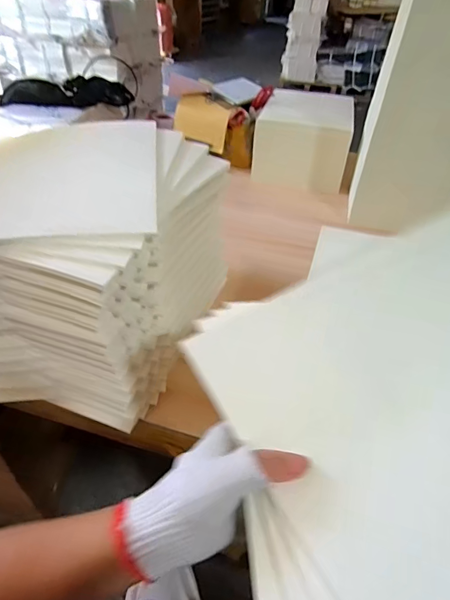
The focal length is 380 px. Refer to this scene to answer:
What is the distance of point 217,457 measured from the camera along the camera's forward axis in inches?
10.29

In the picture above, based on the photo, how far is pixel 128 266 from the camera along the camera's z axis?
1.267 feet

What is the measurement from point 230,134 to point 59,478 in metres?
1.151

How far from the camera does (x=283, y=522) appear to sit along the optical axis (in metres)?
0.250

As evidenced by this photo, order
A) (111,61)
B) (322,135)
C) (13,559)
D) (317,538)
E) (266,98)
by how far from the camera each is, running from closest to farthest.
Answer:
(317,538), (13,559), (322,135), (266,98), (111,61)

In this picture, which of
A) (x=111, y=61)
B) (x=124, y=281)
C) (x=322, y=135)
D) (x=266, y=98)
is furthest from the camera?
(x=111, y=61)

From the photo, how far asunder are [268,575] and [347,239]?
16.43 inches

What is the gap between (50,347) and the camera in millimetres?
483

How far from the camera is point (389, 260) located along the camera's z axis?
512 millimetres

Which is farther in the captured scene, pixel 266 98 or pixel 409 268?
pixel 266 98

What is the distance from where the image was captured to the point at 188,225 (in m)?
0.523

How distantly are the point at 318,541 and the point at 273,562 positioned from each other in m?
0.031

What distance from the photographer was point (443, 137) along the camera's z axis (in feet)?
2.061

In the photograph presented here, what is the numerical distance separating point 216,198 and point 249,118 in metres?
0.584

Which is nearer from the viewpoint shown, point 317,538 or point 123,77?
point 317,538

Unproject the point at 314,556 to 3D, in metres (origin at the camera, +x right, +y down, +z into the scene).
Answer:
(0.056, 0.160, 0.239)

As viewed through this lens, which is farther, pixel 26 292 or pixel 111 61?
pixel 111 61

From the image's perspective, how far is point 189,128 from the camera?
1.123 m

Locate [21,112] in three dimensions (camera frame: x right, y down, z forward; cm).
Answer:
(-64.2, -59.1, 120.2)

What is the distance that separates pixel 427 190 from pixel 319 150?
401mm

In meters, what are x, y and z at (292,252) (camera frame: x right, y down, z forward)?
(0.142, -0.101, 0.806)

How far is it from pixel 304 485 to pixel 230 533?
6.1cm

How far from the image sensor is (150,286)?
0.443 meters
